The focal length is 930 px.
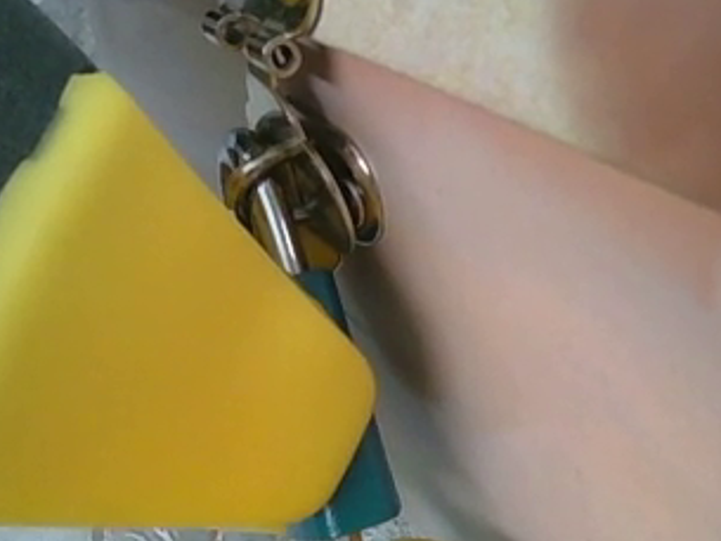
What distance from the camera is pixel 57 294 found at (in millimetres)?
61

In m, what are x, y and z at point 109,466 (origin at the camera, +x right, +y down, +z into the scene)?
(-0.018, 0.014, 0.066)

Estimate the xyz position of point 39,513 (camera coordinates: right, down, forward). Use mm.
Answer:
(-22, 16, 63)

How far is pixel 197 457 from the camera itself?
0.232 ft

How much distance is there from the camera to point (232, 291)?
7.0 cm

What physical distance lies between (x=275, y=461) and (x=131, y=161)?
2.8 centimetres

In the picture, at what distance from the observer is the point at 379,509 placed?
8.6 cm

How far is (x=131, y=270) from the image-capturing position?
6.4 centimetres

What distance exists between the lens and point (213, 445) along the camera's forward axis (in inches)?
2.82

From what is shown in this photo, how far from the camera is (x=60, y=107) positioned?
2.46 inches

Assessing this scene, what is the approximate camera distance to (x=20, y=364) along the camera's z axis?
60 millimetres

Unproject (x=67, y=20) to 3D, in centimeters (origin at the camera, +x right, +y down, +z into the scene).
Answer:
(-14.1, -12.1, 44.1)

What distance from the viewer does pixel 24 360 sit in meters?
0.06
